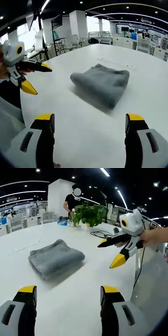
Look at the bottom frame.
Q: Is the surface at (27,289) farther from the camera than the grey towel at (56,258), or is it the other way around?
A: the grey towel at (56,258)
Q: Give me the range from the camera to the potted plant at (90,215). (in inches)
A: 26.4 in
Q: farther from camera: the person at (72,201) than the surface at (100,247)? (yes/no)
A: yes
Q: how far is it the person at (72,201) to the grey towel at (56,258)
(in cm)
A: 163.0 cm
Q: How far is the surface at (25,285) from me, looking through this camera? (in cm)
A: 17.0 cm
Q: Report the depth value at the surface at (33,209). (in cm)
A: 233.7 cm
